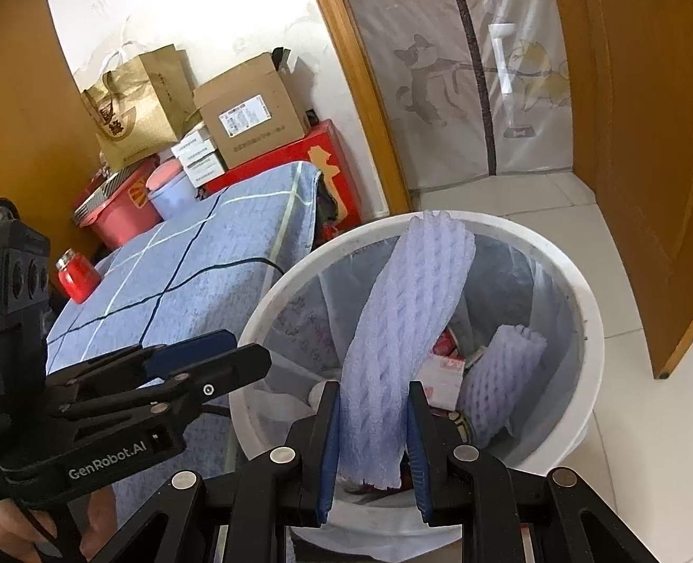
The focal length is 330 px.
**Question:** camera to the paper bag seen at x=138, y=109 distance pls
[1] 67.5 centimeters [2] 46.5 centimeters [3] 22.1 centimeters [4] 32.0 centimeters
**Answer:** 1

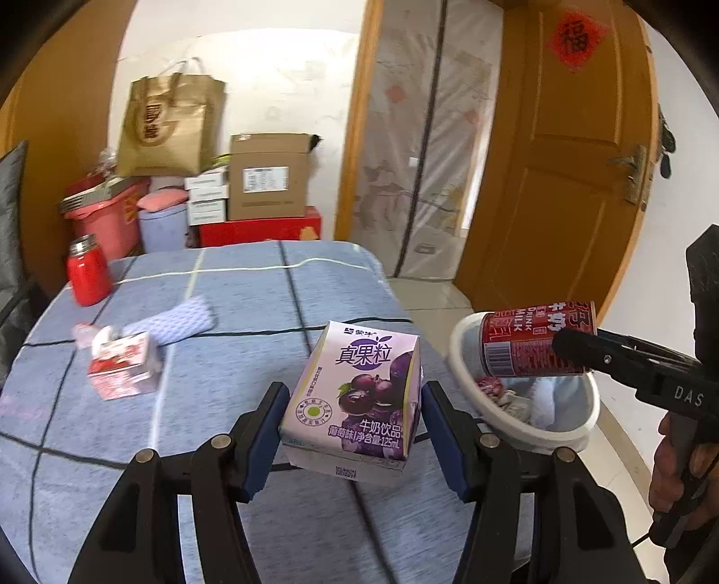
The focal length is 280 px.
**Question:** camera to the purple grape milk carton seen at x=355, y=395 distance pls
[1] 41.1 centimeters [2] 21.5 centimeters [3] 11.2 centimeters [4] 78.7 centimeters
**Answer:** 3

